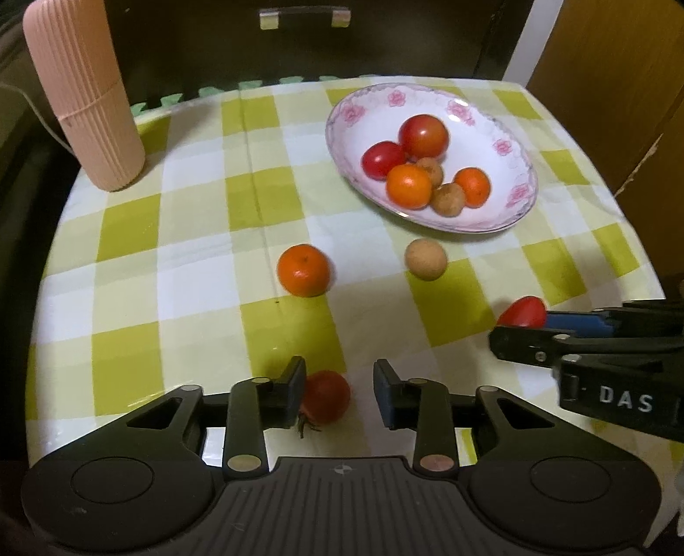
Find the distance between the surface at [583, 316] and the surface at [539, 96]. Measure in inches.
Around 36.7in.

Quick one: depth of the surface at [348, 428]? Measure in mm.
Around 171mm.

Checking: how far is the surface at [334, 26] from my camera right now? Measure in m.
Around 0.261m.

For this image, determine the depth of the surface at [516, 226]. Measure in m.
Around 0.255m.

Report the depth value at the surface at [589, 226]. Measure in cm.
Around 26.6cm.

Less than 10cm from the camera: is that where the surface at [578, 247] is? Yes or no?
No.

